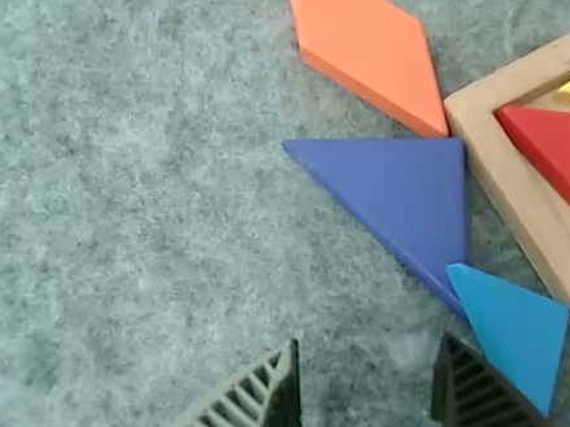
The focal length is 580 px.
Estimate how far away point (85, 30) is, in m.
0.166
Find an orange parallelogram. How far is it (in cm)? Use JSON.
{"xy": [371, 48], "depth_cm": 15.8}
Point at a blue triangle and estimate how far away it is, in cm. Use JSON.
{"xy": [512, 327], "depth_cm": 13.9}
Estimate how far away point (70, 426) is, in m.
0.144
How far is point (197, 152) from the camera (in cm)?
15.8
